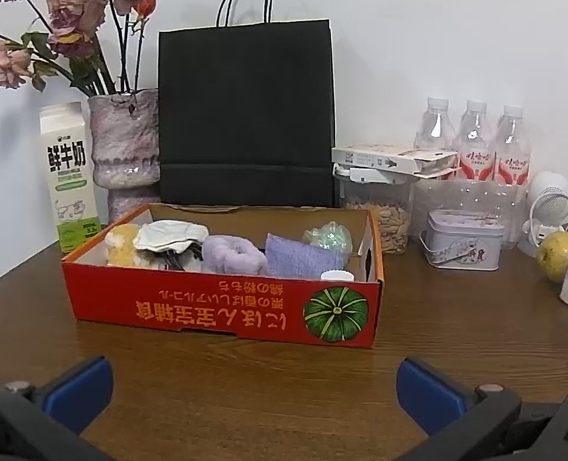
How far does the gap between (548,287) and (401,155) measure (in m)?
0.270

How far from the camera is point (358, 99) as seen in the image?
660mm

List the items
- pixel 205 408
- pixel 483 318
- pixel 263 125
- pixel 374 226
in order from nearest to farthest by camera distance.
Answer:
pixel 205 408 → pixel 483 318 → pixel 374 226 → pixel 263 125

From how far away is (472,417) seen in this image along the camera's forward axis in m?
0.074

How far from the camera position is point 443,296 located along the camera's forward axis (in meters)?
0.500

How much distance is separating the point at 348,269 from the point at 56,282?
1.308ft

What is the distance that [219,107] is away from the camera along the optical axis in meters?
0.590

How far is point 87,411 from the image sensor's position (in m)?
0.102

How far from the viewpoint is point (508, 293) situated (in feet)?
1.640

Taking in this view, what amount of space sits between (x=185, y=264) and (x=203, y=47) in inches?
12.27

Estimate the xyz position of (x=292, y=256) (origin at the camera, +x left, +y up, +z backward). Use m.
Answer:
(-0.010, -0.031, -0.510)

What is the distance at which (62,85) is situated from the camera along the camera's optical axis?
0.732 meters

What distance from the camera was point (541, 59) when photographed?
575 millimetres

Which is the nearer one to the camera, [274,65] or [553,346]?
[553,346]

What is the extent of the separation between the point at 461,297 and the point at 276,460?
32.5 cm

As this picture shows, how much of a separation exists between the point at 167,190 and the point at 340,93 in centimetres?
30.7

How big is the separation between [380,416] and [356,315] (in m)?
0.101

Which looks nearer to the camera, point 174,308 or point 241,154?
point 174,308

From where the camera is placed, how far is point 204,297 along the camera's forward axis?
0.406 metres

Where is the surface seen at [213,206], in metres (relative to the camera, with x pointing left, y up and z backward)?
(0.102, 0.035, -0.632)

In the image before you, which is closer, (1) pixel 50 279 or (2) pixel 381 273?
(2) pixel 381 273

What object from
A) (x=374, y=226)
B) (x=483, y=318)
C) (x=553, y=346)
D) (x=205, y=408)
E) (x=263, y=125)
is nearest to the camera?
(x=205, y=408)

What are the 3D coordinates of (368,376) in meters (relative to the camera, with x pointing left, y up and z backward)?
(-0.075, -0.126, -0.361)
